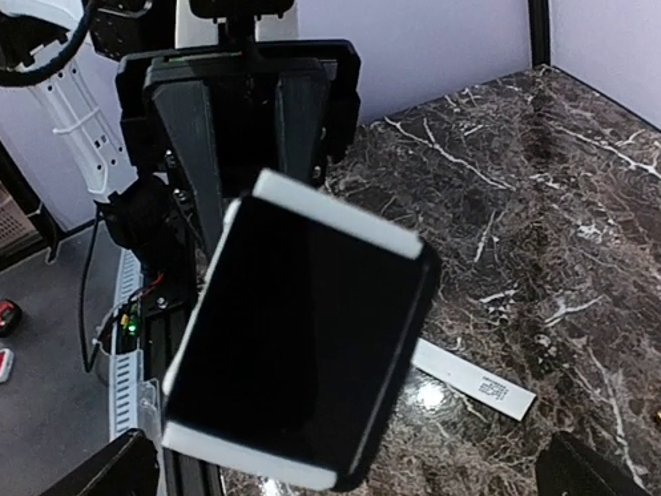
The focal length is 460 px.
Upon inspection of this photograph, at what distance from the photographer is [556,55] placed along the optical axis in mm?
763

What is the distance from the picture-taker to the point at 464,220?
1.752 ft

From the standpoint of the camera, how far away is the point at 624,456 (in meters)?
0.295

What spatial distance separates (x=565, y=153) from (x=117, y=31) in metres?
0.568

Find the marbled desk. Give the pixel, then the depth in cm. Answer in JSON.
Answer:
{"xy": [601, 245], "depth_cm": 44.9}

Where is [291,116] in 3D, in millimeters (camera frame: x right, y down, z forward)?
(-14, -46, 154)

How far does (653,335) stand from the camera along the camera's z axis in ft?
1.174

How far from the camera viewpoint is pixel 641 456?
11.37 inches

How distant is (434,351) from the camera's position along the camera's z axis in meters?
0.420

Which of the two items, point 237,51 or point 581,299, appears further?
point 581,299

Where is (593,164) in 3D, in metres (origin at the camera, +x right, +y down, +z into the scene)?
(0.358, -0.112, 0.542)

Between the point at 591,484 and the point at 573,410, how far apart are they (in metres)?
0.328

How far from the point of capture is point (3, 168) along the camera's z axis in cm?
64.0

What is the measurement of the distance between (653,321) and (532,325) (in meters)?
0.128

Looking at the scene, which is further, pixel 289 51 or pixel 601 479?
pixel 289 51

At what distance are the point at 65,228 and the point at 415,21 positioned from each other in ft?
2.427

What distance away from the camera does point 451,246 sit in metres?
0.510

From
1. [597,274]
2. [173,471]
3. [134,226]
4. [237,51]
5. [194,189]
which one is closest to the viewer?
[194,189]
